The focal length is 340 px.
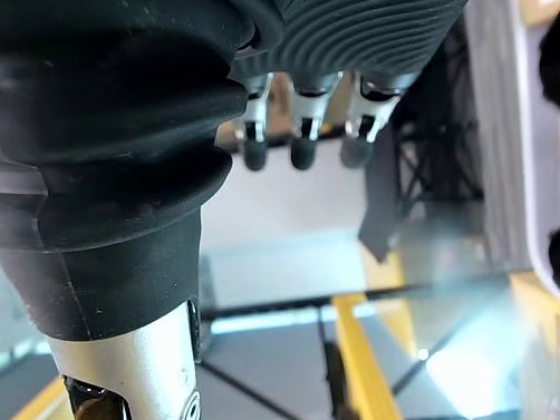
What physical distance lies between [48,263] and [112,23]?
0.047 metres

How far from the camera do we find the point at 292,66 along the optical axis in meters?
0.093

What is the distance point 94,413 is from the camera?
80 millimetres

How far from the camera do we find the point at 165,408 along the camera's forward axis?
9.0 centimetres

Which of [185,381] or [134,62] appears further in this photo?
[185,381]

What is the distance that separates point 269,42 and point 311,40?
0.018m

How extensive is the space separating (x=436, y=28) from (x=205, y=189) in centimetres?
6.9

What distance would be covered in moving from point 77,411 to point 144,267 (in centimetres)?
4.3

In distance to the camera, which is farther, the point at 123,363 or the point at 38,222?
the point at 123,363

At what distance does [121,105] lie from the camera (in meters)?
0.049

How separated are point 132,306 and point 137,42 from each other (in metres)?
0.054

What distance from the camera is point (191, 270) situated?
0.083 metres

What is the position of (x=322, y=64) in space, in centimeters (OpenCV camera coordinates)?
(1.1, -4.0, 9.1)

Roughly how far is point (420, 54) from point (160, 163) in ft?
0.250

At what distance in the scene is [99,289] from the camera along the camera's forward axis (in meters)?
0.068

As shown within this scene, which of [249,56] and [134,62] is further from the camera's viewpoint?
[249,56]

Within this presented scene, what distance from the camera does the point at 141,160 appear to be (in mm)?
59

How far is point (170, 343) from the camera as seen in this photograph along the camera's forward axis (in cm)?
8.4

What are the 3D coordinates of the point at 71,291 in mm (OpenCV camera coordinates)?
(-43, 17, 67)

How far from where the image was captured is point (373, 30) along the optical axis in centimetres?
7.9

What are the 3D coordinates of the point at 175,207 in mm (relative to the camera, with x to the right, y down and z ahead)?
(-20, 0, 63)
